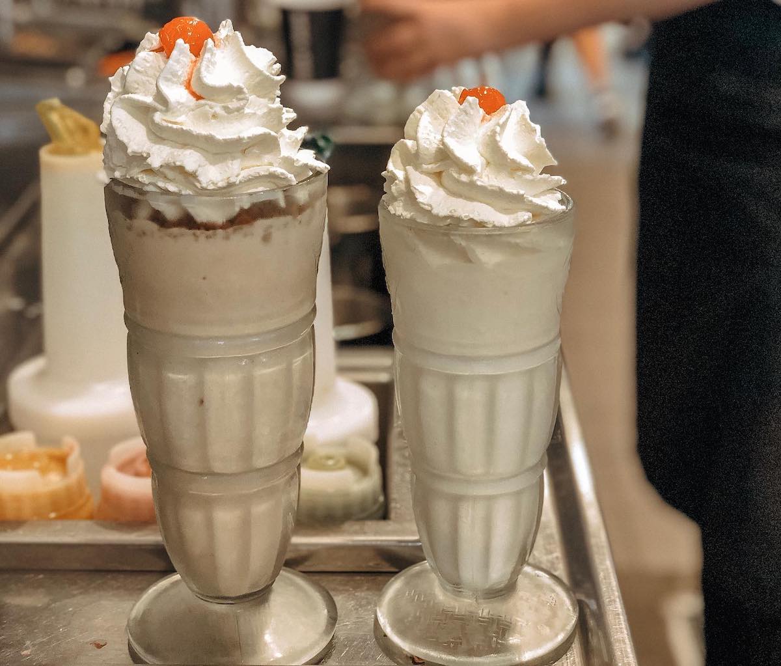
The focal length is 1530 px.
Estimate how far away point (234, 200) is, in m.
0.606
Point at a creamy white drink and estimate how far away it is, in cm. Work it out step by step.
Pixel: (215, 296)
Edges: (202, 24), (234, 596)
Span in pixels = √((234 − 202)² + (596 − 24)²) = 573 px
Actual span ≈ 23.5 cm
Depth = focal length × actual span / span in pixels = 1530 × 23.5 / 573 = 62.7 cm
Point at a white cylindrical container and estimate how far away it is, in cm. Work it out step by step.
Pixel: (75, 320)
Edges: (73, 156), (94, 489)
Span in pixels = √((94 − 73)² + (489 − 156)²) = 334 px
Actual span ≈ 18.4 cm
Depth = focal length × actual span / span in pixels = 1530 × 18.4 / 334 = 84.3 cm
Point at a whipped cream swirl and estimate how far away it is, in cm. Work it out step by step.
Pixel: (205, 124)
Edges: (104, 105), (327, 166)
Span in pixels = √((327 − 104)² + (166 − 105)²) = 231 px
Actual span ≈ 9.4 cm
Depth = focal length × actual span / span in pixels = 1530 × 9.4 / 231 = 62.3 cm
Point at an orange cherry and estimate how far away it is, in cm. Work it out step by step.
Pixel: (185, 33)
Edges: (159, 37), (211, 32)
Span in pixels = √((211 − 159)² + (37 − 32)²) = 52 px
Actual span ≈ 2.1 cm
Depth = focal length × actual span / span in pixels = 1530 × 2.1 / 52 = 61.8 cm
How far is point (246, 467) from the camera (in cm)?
65.3
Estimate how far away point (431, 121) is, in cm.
64.5
